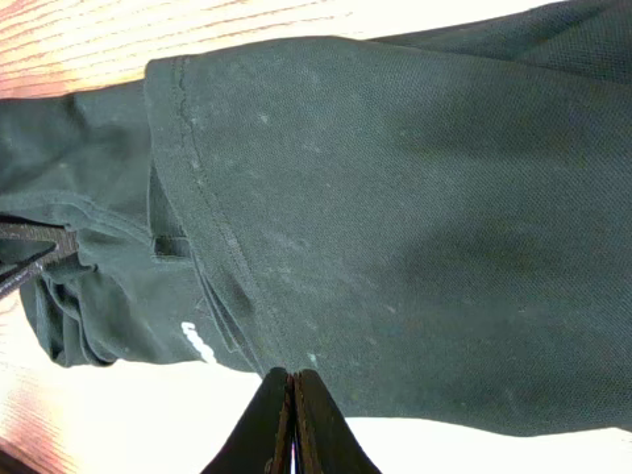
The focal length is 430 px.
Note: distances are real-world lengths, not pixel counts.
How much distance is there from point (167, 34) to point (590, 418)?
0.869ft

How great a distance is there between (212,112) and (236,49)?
0.03 meters

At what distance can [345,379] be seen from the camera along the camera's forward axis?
21.6 cm

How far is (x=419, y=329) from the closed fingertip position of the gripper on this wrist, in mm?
116

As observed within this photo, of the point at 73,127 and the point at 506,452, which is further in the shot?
the point at 73,127

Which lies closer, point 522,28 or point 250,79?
point 522,28

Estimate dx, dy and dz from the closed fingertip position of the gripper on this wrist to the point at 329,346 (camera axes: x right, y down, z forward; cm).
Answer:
(1.2, 2.1, 12.2)

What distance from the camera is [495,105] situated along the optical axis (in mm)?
168

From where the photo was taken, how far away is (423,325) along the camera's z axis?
196 millimetres

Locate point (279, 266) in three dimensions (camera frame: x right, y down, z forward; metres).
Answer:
(-0.019, 0.015, 0.219)

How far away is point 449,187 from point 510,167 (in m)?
0.02

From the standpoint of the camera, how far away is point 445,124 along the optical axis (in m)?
0.17

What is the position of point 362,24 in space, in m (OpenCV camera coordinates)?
(0.020, -0.090, 0.182)

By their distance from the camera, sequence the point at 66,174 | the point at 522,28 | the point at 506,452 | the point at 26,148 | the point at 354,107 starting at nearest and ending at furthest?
the point at 522,28 → the point at 354,107 → the point at 506,452 → the point at 66,174 → the point at 26,148

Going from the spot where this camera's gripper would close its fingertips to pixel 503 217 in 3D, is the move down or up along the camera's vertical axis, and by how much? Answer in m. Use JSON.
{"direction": "up", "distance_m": 0.042}

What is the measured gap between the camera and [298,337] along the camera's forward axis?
223 mm

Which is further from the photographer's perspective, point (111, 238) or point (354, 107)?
point (111, 238)

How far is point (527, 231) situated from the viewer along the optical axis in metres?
0.17

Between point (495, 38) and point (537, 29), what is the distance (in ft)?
0.05

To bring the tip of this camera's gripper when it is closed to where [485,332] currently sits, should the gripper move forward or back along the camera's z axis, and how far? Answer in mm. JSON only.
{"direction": "forward", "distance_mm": 92}

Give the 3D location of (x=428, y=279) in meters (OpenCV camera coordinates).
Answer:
(0.049, 0.019, 0.191)

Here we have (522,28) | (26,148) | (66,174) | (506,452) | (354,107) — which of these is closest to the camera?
(522,28)

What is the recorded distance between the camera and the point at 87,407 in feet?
1.14

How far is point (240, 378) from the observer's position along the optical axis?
10.52 inches

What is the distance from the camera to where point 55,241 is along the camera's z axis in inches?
10.22

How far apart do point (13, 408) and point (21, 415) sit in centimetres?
1.1

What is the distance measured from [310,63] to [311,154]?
40 millimetres
